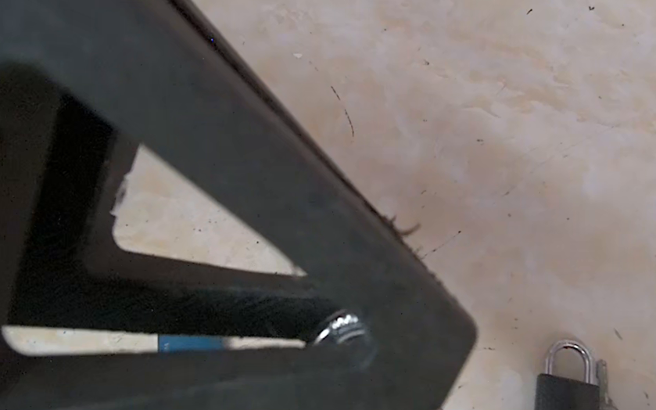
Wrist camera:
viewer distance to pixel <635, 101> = 37.4 cm
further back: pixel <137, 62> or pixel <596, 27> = pixel <596, 27>
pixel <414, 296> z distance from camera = 6.8 cm
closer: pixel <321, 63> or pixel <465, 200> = pixel <465, 200>
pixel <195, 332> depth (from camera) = 9.8 cm
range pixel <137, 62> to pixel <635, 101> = 40.4 cm
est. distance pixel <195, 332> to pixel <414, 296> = 4.8 cm
